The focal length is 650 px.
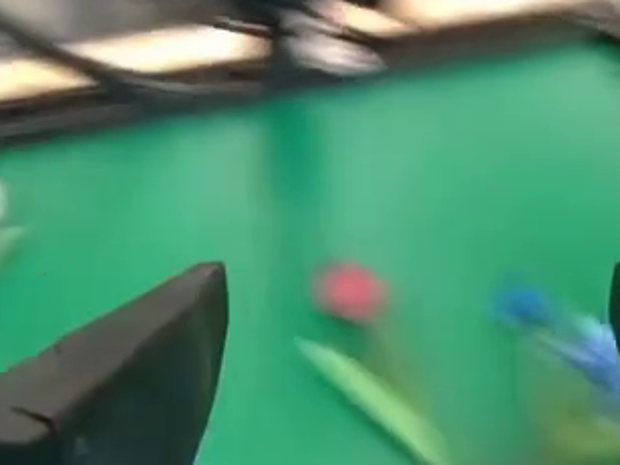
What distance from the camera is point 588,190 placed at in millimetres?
515

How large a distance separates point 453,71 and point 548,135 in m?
0.136

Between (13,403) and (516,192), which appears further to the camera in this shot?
(516,192)

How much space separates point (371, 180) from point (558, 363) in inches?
8.60

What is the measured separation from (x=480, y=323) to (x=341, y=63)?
0.333 m

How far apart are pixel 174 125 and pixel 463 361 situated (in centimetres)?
36.9

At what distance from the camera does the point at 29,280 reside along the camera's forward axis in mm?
508

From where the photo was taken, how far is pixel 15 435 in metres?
0.059

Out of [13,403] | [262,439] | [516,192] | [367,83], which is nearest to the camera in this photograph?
[13,403]

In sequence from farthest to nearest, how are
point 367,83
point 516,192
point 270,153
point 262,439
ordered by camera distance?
1. point 367,83
2. point 270,153
3. point 516,192
4. point 262,439

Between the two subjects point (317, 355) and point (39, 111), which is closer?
point (317, 355)

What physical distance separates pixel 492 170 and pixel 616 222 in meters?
0.110

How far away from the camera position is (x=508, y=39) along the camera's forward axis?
2.248ft

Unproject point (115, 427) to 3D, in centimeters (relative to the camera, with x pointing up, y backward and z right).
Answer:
(-2.0, -7.1, -2.0)

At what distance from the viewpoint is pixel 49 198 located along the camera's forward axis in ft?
1.893

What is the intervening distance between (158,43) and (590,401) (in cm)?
58.9

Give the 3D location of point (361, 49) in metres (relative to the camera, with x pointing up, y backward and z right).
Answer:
(0.192, -0.668, 0.055)

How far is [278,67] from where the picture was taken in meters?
0.641

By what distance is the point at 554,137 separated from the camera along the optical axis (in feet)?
1.861

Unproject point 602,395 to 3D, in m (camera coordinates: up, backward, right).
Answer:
(-0.098, -0.389, 0.178)

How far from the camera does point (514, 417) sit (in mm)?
387

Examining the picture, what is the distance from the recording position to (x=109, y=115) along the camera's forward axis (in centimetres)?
64.0

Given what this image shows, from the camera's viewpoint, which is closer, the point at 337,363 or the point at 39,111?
the point at 337,363
